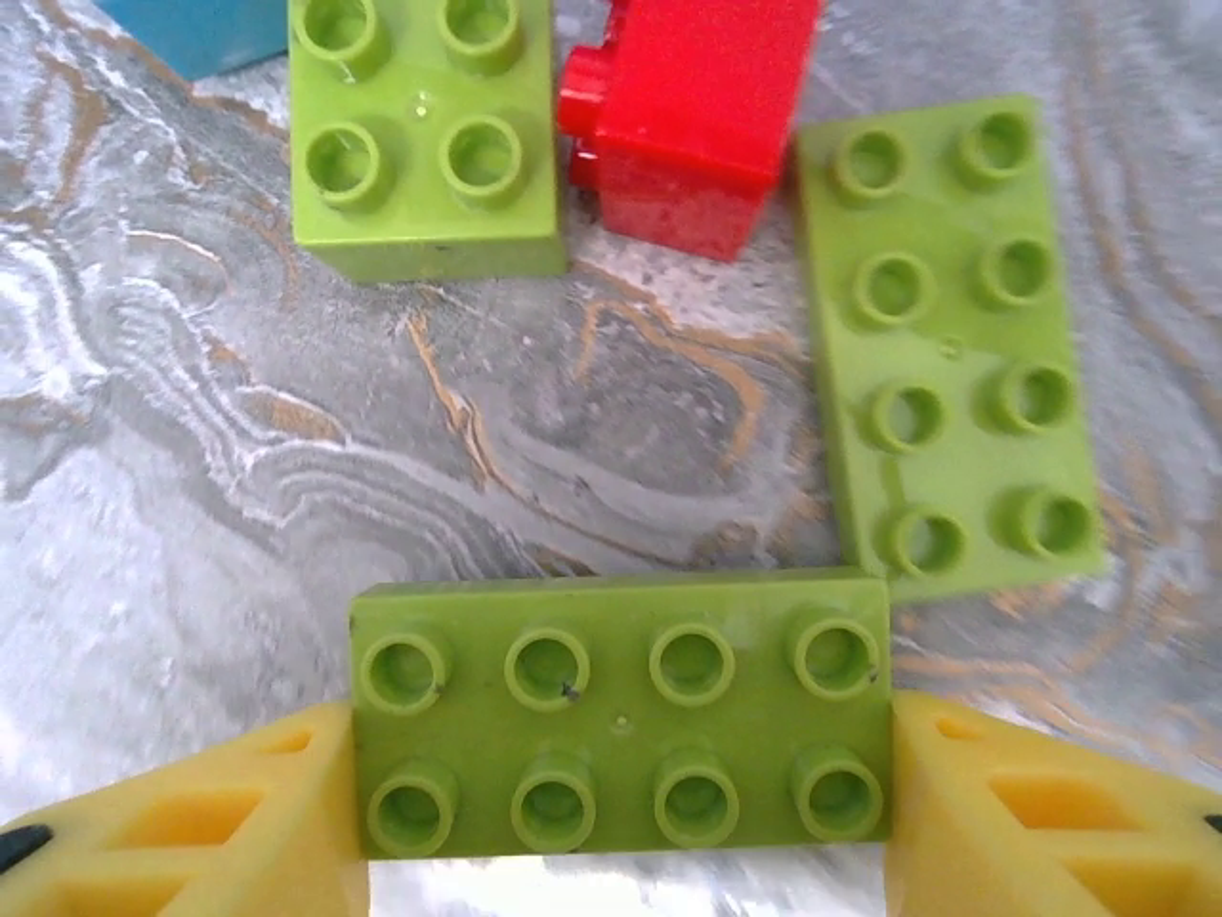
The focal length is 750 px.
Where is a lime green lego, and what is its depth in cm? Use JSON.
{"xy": [422, 144], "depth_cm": 8.7}
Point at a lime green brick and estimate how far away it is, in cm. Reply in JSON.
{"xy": [961, 469], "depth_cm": 9.6}
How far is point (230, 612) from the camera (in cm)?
10.7
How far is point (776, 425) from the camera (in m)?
0.106
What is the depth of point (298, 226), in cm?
8.8
